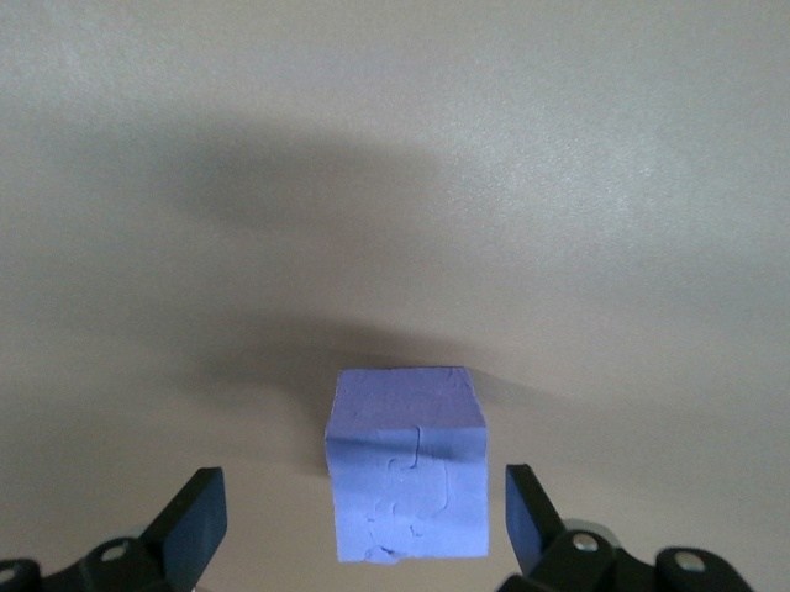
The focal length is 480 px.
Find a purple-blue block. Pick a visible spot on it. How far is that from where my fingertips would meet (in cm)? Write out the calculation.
Where the fingertips would meet: pixel (366, 471), depth ≈ 16.4 cm
Purple-blue block: pixel (407, 463), depth ≈ 18.1 cm
Ahead = object depth - fingertip depth = 18.1 - 16.4 = 1.7 cm
Right of the fingertips ≈ 1.5 cm
Down from the fingertips ≈ 0.3 cm
Total distance = √(ahead² + right² + down²) = √(1.7² + 1.5² + 0.3²) = 2.3 cm
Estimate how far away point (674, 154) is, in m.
0.202
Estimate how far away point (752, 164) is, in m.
0.201
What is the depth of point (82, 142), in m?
0.209
